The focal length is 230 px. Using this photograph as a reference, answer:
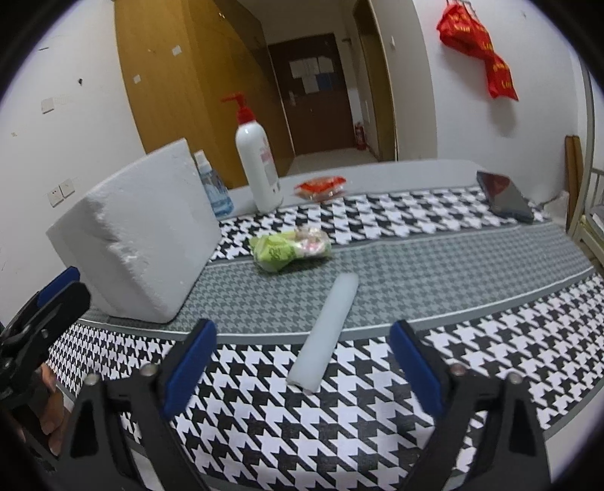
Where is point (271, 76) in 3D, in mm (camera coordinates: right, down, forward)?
(-462, -2660, 2616)

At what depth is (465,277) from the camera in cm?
18.1

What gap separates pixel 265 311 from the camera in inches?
8.20

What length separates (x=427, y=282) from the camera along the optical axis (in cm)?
19.0

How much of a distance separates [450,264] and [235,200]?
40.7cm

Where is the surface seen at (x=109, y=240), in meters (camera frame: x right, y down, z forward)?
(-0.170, -0.015, 0.150)

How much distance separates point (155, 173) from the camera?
200mm

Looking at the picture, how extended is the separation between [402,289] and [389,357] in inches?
2.65

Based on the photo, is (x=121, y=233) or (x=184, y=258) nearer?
(x=121, y=233)

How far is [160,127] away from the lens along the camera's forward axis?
1149mm

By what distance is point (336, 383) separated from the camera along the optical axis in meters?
0.142

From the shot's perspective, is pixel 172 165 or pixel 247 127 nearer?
pixel 172 165

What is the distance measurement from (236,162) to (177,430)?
164.1cm

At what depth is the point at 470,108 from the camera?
2.713 ft

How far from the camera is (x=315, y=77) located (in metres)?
2.797

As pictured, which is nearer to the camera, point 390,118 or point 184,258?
point 184,258

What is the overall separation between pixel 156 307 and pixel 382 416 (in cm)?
22.3
